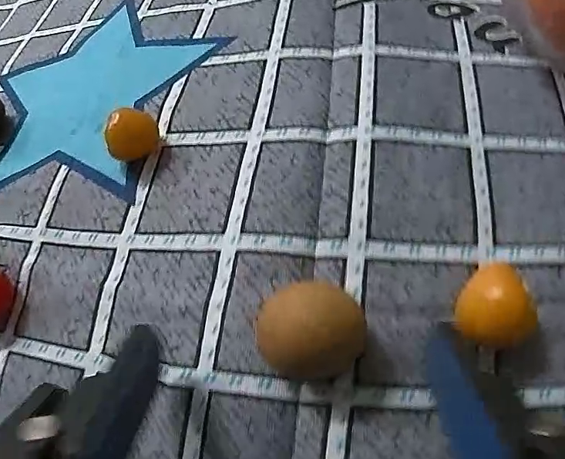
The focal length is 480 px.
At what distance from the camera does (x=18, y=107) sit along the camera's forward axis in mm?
206

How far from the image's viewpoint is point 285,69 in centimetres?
18.2

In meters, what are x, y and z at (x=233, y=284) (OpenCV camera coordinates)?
(-0.015, 0.016, 0.142)

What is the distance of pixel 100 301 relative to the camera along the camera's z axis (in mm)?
148

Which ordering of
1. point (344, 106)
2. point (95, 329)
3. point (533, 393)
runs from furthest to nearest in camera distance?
point (344, 106) → point (95, 329) → point (533, 393)

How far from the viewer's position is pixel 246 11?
20.6 centimetres

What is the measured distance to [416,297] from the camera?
131 millimetres

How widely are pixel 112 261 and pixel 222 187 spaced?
0.045m

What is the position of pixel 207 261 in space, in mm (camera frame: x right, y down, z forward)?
(-23, 10, 147)

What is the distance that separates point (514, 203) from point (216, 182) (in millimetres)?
99

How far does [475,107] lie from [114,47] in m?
0.169

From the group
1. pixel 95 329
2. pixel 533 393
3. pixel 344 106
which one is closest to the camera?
pixel 533 393

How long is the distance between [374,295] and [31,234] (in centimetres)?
12.9

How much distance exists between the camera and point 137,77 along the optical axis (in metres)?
0.197

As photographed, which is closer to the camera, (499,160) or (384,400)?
(384,400)

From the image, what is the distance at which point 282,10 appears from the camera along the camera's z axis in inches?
7.93

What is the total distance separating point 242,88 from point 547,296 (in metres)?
0.134

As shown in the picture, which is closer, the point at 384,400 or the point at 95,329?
the point at 384,400

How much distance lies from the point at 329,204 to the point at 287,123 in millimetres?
38

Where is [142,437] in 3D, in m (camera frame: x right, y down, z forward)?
(-0.041, 0.061, 0.125)

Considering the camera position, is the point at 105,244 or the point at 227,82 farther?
the point at 227,82

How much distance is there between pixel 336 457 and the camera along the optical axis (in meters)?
0.114

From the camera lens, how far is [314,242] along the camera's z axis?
144 millimetres
